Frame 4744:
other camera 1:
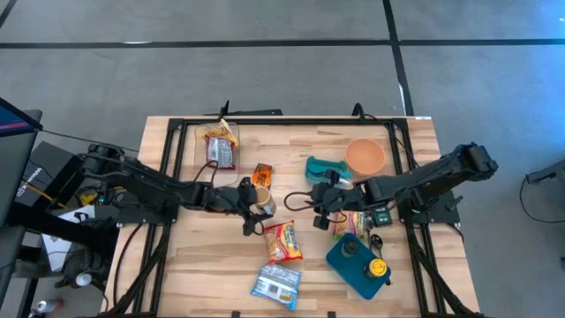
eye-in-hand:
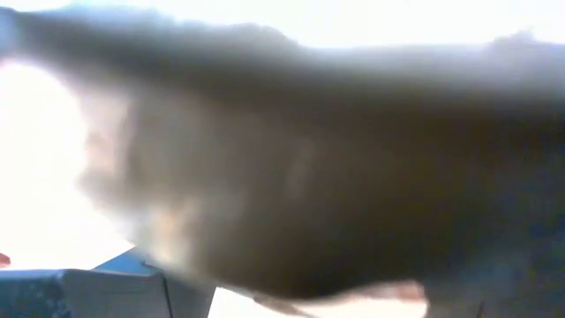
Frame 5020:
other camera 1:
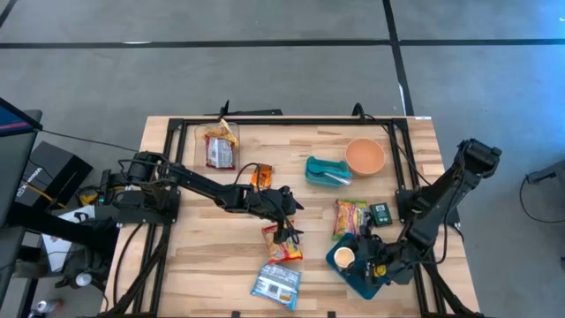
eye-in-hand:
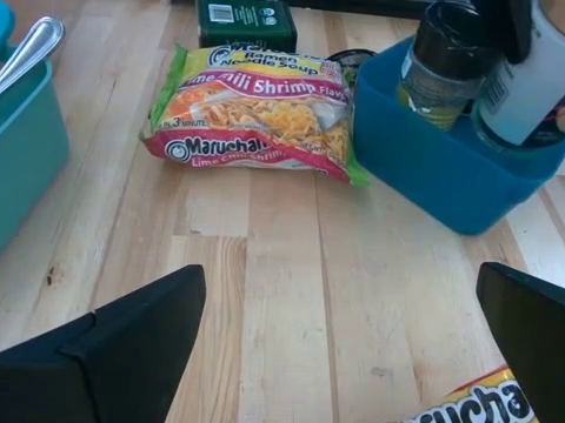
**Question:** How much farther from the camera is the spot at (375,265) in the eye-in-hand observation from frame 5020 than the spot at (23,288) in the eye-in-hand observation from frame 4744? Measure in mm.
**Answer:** 190 mm.

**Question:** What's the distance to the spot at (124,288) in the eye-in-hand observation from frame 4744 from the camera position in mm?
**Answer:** ~44 mm.

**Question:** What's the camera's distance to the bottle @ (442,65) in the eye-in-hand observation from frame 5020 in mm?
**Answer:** ~197 mm.

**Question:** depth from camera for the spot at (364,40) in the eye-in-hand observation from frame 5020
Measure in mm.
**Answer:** ~380 mm.

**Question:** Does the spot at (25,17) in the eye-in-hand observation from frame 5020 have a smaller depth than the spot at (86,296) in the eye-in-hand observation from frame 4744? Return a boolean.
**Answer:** False

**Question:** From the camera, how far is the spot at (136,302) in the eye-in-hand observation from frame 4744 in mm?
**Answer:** ~47 mm.

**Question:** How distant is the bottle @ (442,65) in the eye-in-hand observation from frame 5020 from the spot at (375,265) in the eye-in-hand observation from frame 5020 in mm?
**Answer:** ~118 mm.

